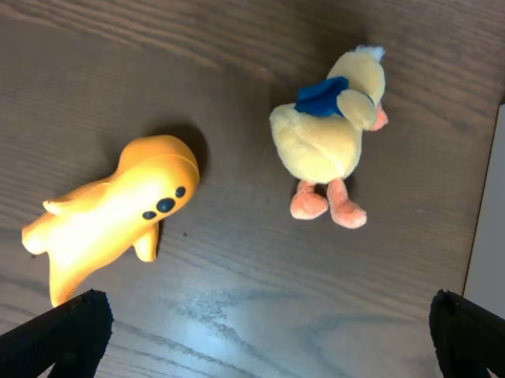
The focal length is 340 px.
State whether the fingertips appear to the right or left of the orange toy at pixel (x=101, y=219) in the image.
Right
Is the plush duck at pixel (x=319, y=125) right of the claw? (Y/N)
Y
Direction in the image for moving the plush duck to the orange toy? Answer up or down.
Down
